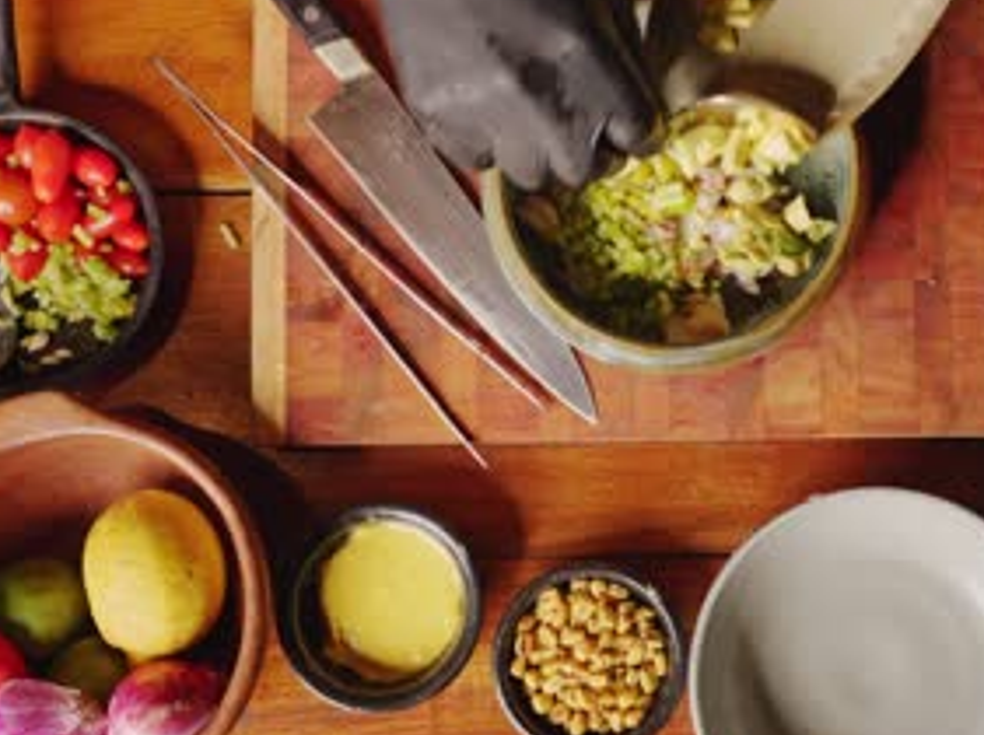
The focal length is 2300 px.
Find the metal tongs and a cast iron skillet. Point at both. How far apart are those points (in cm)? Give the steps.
Metal tongs: pixel (320, 257), depth ≈ 114.6 cm
Cast iron skillet: pixel (1, 113), depth ≈ 113.7 cm
Difference in the image plane ≈ 17.1 cm
Depth difference = 114.6 − 113.7 = 0.9 cm
Straight-line distance = √(difference in the image plane² + depth difference²) = √(17.1² + 0.9²) = 17.1 cm
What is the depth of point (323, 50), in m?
1.149
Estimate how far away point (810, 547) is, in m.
1.102
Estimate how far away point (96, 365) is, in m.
1.121
